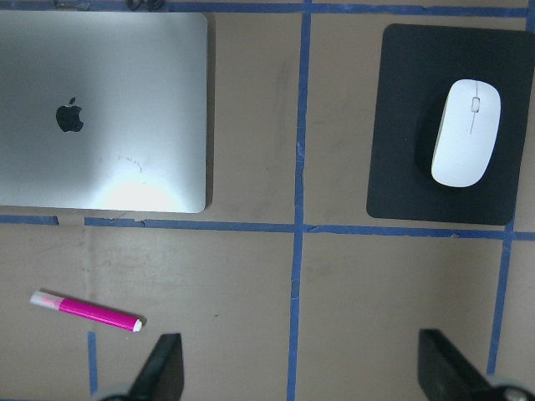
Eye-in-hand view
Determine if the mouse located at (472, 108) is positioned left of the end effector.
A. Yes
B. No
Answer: B
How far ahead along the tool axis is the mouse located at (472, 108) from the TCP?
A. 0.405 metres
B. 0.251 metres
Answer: B
